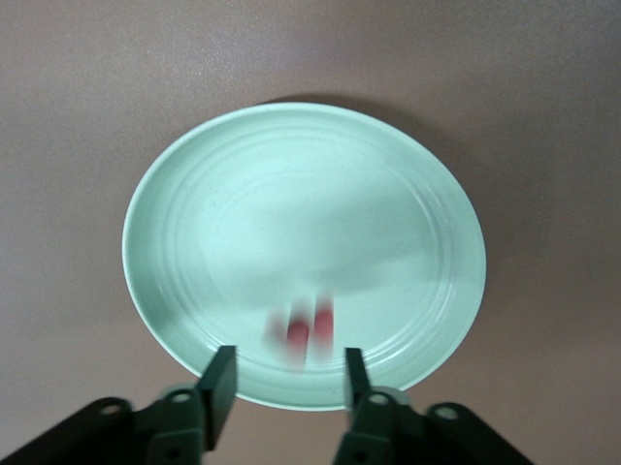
Query: Hey, quick question: would the pale green plate at [291, 194] be narrow enough for the gripper if the fingers open to 300 millimetres?
Result: yes
Query: in the picture, is the small red letter down or up relative to the pale green plate at [291, 194]?
Result: down
